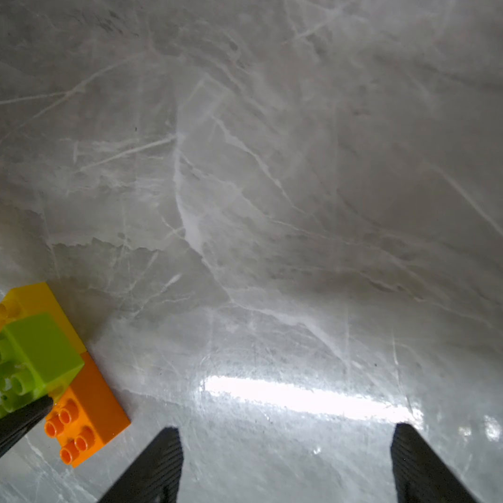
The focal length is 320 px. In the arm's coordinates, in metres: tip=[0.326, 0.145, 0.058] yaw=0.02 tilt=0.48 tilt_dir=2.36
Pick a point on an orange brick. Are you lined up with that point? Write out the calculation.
Orange brick: pixel (88, 418)
Where the gripper would land: (318, 372)
Offset right in the image ≈ -0.120 m
Offset up in the image ≈ -0.037 m
Image right, in the arm's axes = (cos(yaw), sin(yaw)) = (cos(0.02), sin(0.02)) = (1.000, 0.020)
Image up, in the arm's axes = (-sin(yaw), cos(yaw)) = (-0.020, 1.000)
Move = offset right × image right + offset up × image up = -0.120 × (1.000, 0.020) + (-0.037) × (-0.020, 1.000) = (-0.119, -0.039) m
Target = tip + move = (0.326, 0.145) + (-0.119, -0.039) = (0.207, 0.106) m
Length of the move = √((-0.119)² + (-0.039)²) = 0.125 m
Lined up (within 0.02 m)? 0.125 ≥ 0.02, so no
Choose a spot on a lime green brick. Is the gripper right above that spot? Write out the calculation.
Lime green brick: pixel (34, 363)
Where the gripper would land: (318, 372)
Offset right in the image ≈ -0.116 m
Offset up in the image ≈ 0.003 m
Image right, in the arm's axes = (cos(yaw), sin(yaw)) = (cos(0.02), sin(0.02)) = (1.000, 0.020)
Image up, in the arm's axes = (-sin(yaw), cos(yaw)) = (-0.020, 1.000)
Move = offset right × image right + offset up × image up = -0.116 × (1.000, 0.020) + 0.003 × (-0.020, 1.000) = (-0.116, 0.001) m
Target = tip + move = (0.326, 0.145) + (-0.116, 0.001) = (0.210, 0.146) m
Length of the move = √((-0.116)² + 0.001²) = 0.116 m
Lined up (within 0.02 m)? 0.116 ≥ 0.02, so no
